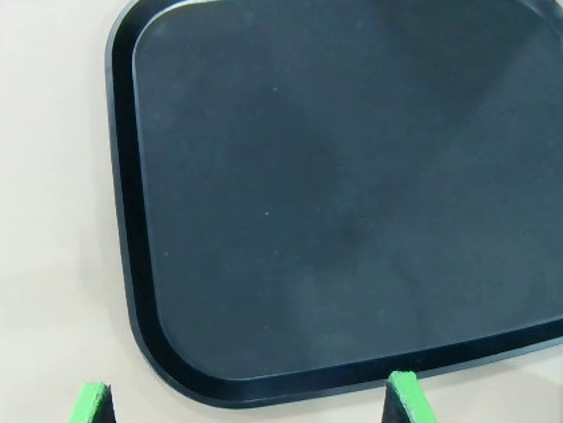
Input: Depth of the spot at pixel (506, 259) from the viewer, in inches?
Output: 11.2 inches
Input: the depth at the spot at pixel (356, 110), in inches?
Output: 11.4 inches
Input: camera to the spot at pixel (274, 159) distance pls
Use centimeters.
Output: 27.8 centimeters
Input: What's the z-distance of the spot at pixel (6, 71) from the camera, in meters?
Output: 0.273 meters
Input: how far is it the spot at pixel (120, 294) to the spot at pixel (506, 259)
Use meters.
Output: 0.236 meters
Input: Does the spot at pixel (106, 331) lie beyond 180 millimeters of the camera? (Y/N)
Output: Y
